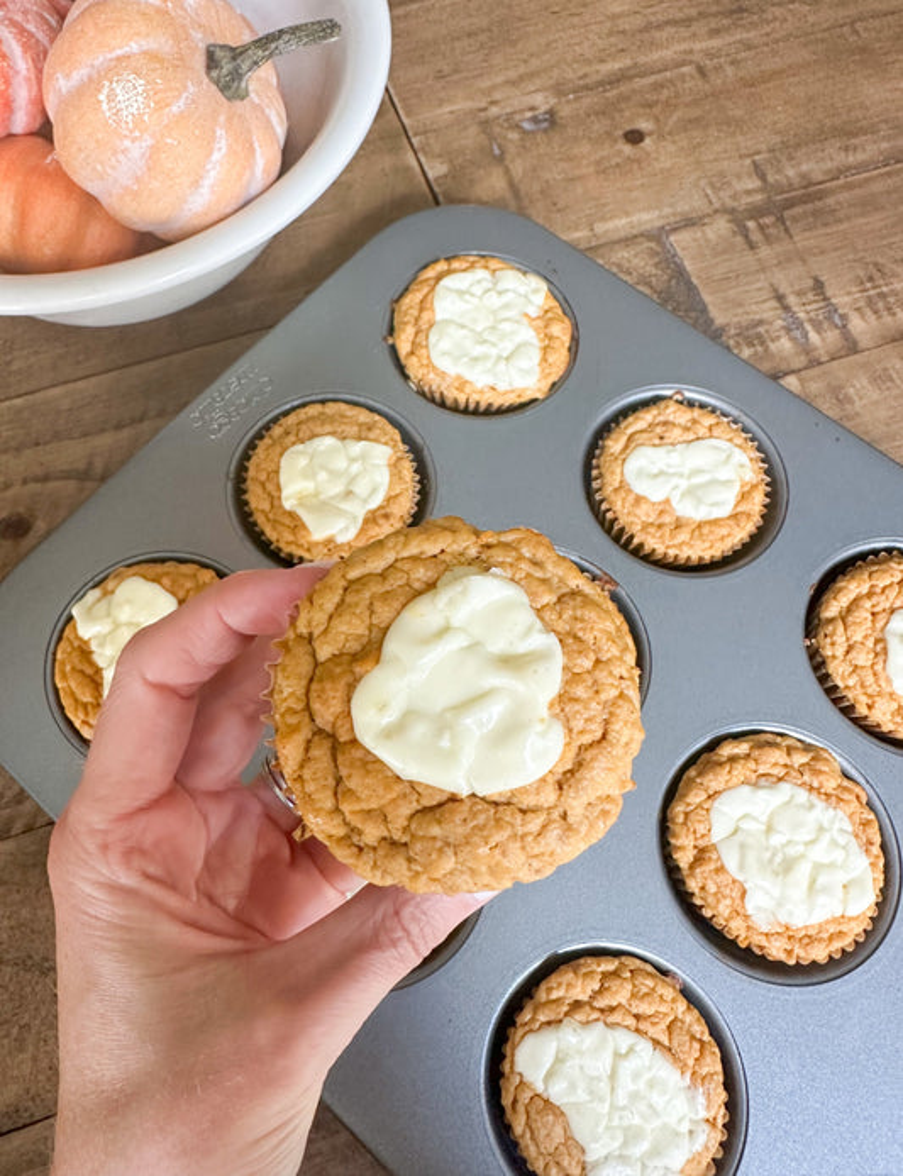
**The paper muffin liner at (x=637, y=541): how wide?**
About 54 mm across.

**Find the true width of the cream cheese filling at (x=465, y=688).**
39 mm or so.

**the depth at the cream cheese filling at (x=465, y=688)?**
245 mm from the camera.

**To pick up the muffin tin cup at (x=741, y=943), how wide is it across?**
My estimate is 70 mm.

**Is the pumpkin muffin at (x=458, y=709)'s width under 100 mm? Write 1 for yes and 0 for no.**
1

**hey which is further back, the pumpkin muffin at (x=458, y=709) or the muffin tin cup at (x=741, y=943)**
The muffin tin cup is further away.

